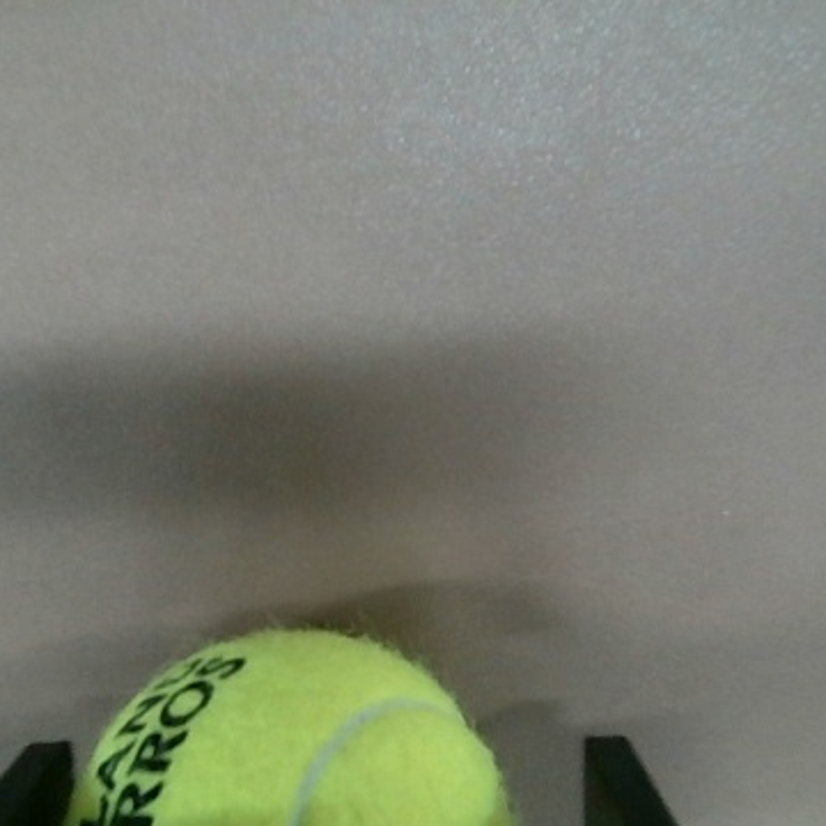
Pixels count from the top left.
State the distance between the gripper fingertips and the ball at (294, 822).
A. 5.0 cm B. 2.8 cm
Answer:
A. 5.0 cm
